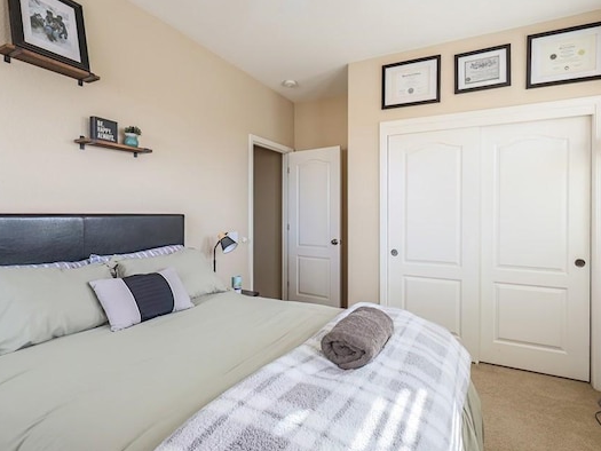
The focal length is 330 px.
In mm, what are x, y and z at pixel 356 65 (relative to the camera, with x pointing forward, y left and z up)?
(3163, -546, 1536)

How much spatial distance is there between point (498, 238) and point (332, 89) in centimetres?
242

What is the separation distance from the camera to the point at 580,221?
93.3 inches

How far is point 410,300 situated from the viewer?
9.79 feet

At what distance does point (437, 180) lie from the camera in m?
2.84

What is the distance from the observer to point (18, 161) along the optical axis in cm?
184

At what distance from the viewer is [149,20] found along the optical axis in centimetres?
251

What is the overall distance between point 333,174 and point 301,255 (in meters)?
1.05

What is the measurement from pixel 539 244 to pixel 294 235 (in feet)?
8.15

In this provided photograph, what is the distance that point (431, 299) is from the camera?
114 inches

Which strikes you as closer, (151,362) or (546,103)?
(151,362)

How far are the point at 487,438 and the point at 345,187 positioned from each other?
268 centimetres

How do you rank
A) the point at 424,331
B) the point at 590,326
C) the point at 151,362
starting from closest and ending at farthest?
the point at 151,362, the point at 424,331, the point at 590,326

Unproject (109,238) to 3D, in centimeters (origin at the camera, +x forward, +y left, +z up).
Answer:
(214, 119, -8)

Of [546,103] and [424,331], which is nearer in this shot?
[424,331]

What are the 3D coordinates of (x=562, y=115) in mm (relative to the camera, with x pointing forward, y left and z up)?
(2372, -1955, 823)

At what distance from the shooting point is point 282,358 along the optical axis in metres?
1.18

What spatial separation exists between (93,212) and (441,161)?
2.65 metres

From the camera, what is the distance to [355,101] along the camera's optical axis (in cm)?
318

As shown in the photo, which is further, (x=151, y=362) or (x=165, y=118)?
(x=165, y=118)

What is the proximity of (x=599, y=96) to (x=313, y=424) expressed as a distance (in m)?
2.91

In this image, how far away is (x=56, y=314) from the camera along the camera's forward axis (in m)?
1.50

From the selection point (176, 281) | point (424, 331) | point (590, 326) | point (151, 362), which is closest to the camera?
point (151, 362)
